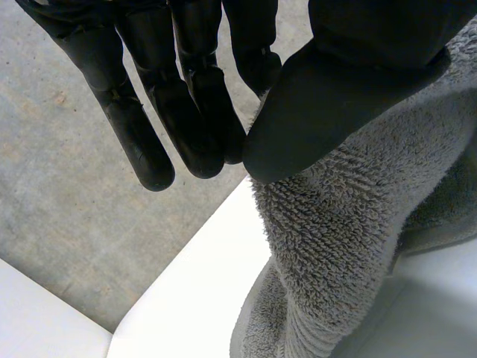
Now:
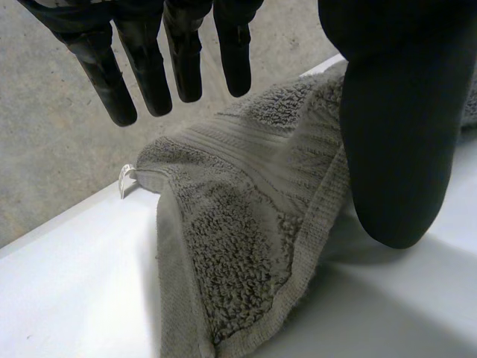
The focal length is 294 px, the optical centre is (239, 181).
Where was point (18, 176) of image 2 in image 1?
[122, 255]
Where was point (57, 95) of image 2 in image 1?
[130, 185]
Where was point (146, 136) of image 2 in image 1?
[205, 192]
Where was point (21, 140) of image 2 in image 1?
[116, 228]
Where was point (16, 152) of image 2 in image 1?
[115, 238]
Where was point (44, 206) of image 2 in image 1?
[146, 273]
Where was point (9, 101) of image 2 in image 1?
[100, 202]
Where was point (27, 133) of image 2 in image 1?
[119, 221]
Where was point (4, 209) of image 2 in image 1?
[119, 283]
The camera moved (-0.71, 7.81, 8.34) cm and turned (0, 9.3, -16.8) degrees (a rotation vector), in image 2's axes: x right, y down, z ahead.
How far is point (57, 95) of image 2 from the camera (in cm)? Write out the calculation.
In image 1: (130, 185)
Lens distortion: small
With the camera's turn undone = (130, 185) rotated by (0, -9.3, 16.8) degrees = (76, 144)
Parallax in y = 144 - 95 = 49 px
Pixels from centre = 144 - 181 = -37 px
Depth = (focal length * move down - pixels from centre * move ahead) / parallax = (294 * 7.81 - (-37) * 8.34) / 49 = (2296.14 - (-308.58)) / 49 = 2604.72 / 49 = 53.2 cm
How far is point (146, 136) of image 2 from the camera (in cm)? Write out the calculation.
In image 1: (205, 192)
Lens distortion: small
With the camera's turn undone = (205, 192) rotated by (0, -9.3, 16.8) degrees = (154, 175)
Parallax in y = 175 - 136 = 39 px
Pixels from centre = 175 - 181 = -6 px
Depth = (focal length * move down - pixels from centre * move ahead) / parallax = (294 * 7.81 - (-6) * 8.34) / 39 = (2296.14 - (-50.04)) / 39 = 2346.18 / 39 = 60.2 cm
